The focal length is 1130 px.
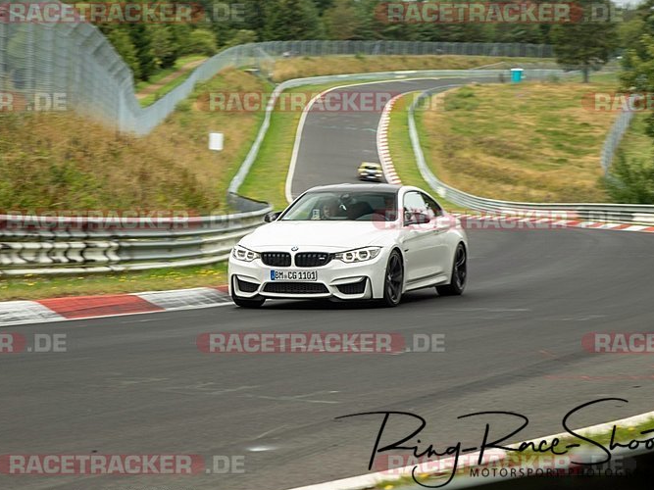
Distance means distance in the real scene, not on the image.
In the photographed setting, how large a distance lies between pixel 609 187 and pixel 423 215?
125 feet

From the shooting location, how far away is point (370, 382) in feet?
25.7

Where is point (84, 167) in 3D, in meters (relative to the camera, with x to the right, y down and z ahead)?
(-4.60, -1.48, 21.50)

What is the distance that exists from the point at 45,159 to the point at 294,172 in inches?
1224

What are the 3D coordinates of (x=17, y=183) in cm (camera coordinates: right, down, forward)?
(-507, -100, 1854)

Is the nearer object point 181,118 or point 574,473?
point 574,473

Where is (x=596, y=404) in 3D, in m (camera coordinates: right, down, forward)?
(1.67, 0.98, 7.01)

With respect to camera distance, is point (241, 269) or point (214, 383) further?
point (241, 269)

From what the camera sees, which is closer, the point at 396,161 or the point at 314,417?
the point at 314,417

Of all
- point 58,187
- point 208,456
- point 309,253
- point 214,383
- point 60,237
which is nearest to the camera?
point 208,456

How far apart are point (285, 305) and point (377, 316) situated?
5.93 ft

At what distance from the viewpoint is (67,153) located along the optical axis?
21.5m

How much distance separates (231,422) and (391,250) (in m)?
6.55

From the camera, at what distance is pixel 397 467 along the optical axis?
5.28m

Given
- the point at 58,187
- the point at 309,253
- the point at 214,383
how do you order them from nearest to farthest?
the point at 214,383 → the point at 309,253 → the point at 58,187

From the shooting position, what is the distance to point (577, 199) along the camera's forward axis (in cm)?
5699

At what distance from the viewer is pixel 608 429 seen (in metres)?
6.06

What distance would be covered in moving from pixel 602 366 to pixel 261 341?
9.95 feet

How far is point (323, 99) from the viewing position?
7913cm

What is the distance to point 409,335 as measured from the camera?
10.3 m

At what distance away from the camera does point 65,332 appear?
1065 cm

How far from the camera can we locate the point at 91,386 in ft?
25.1

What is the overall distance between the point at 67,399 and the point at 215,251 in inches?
460
